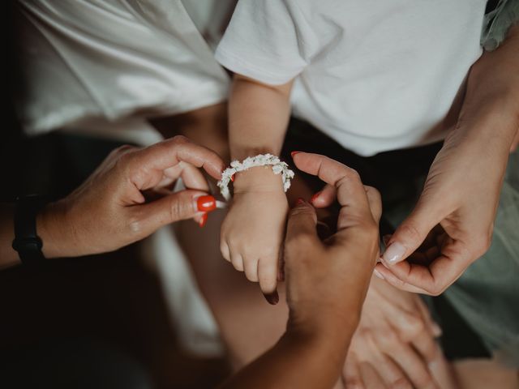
The image puts the flower bracelet located at (253, 164) at a depth of fourteen inches.
Measured point to point, the black watch located at (28, 229) and the flower bracelet located at (253, 164) are eight inches apart.
The point at (95, 4) and the point at (178, 29) are three inches apart.
Comparing the point at (178, 29) with the point at (481, 243), the nearer to the camera is the point at (481, 243).
The point at (420, 108) lies at a distance from the point at (481, 243) of about five inches.
